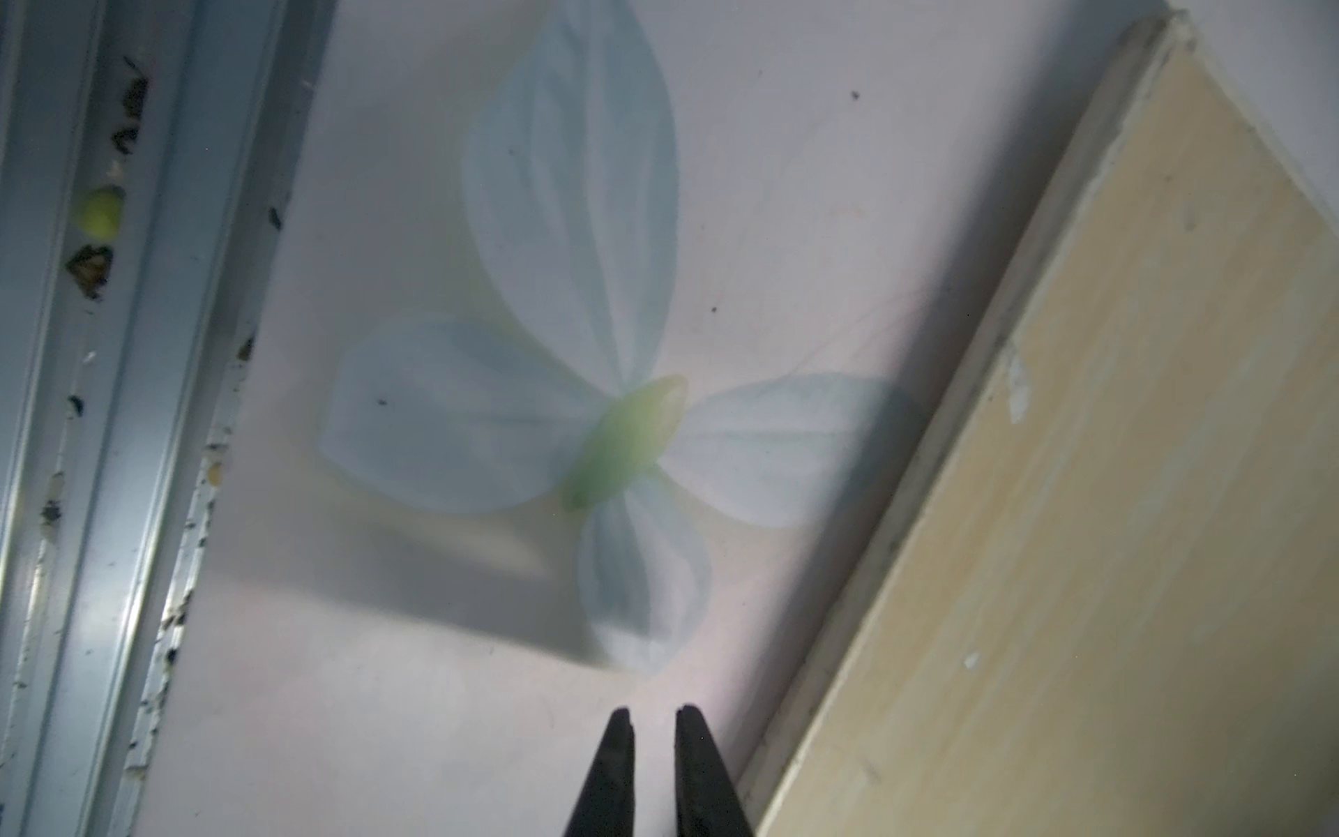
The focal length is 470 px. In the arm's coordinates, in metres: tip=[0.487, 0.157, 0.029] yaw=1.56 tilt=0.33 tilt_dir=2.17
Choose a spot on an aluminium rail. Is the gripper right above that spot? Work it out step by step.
Aluminium rail: pixel (109, 434)
Going straight down, the gripper lands at: (636, 660)
Gap right in the image ~ -0.089 m
Gap up in the image ~ 0.055 m
Image right, in the arm's axes = (cos(yaw), sin(yaw)) = (cos(1.56), sin(1.56)) = (0.011, 1.000)
Image up, in the arm's axes = (-sin(yaw), cos(yaw)) = (-1.000, 0.011)
Move = gap right * image right + gap up * image up = -0.089 * (0.011, 1.000) + 0.055 * (-1.000, 0.011) = (-0.056, -0.088) m
Goal = tip + move = (0.487, 0.157) + (-0.056, -0.088) = (0.431, 0.069) m
Length of the move = sqrt((-0.056)**2 + (-0.088)**2) = 0.104 m
Lined up (within 0.02 m)? 0.104 >= 0.02, so no
